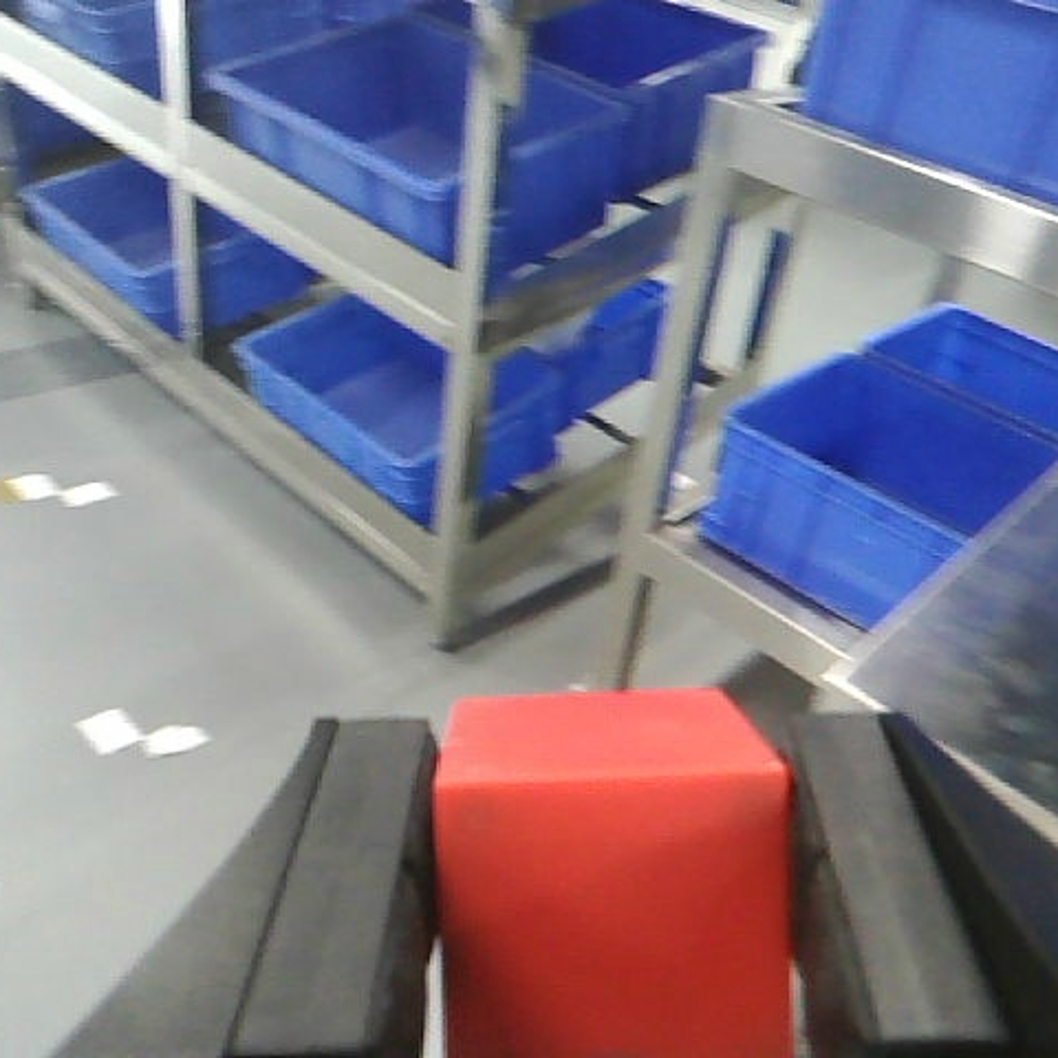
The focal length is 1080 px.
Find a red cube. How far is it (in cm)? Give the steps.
Pixel: (611, 827)
Opposite edges: (440, 876), (788, 873)
Size in the image = √((788 − 440)² + (876 − 873)²) = 348 px
True size ≈ 3.3 cm
Depth = focal length × true size / size in the image = 1080 × 3.3 / 348 = 10.2 cm
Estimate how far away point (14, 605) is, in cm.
154.4
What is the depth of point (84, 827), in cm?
126.8
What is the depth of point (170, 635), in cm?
154.6
